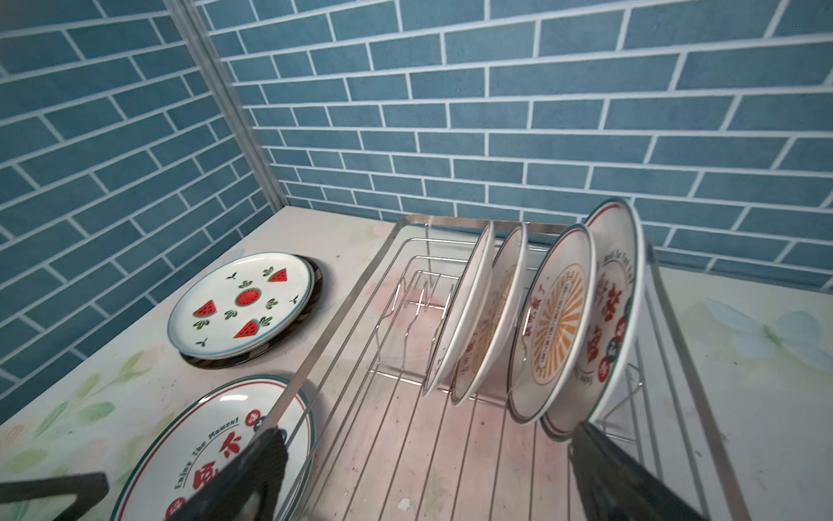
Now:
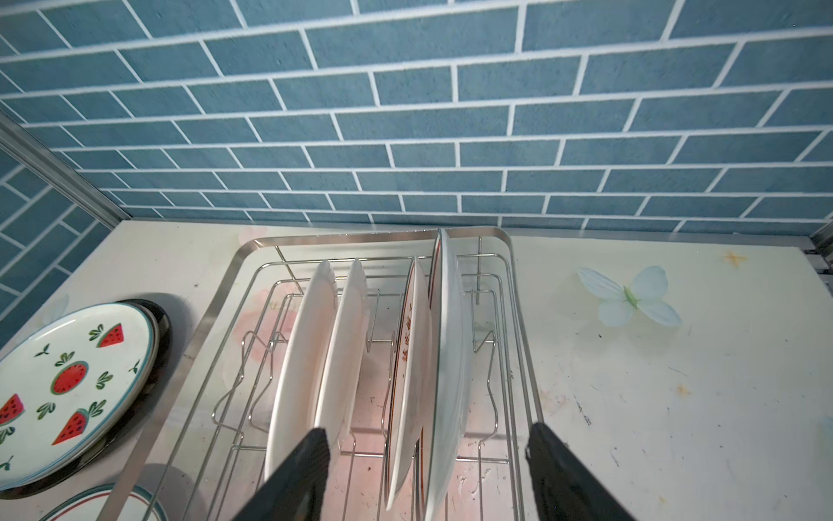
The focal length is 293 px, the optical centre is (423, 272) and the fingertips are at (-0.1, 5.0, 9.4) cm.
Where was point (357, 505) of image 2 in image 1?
[474, 451]
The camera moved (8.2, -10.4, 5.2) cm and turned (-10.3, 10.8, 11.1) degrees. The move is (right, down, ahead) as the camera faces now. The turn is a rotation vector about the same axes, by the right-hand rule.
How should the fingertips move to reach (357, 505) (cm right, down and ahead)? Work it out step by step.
Same point in image 1: (474, 451)
Lens distortion: small
With the camera's turn undone = (474, 451) rotated by (10.3, -10.8, -11.1) degrees = (442, 376)
Shift in y = 376 − 505 = -129 px
Pixels from centre = 376 − 272 = 104 px
Depth = (focal length × move down − pixels from centre × move ahead) / shift = (293 × (-10.4) − 104 × 5.2) / (-129) = (-3047.2 − 540.8) / (-129) = -3588 / (-129) = 27.8 cm
Right of the camera ≈ -6.3 cm
Down from the camera ≈ 20.6 cm
From the fingertips = (right, down, depth) − fingertips = (-6.3, 20.6, 27.8) − (-0.1, 5.0, 9.4) = (-6.2, 15.6, 18.4) cm
Between the fingers? no
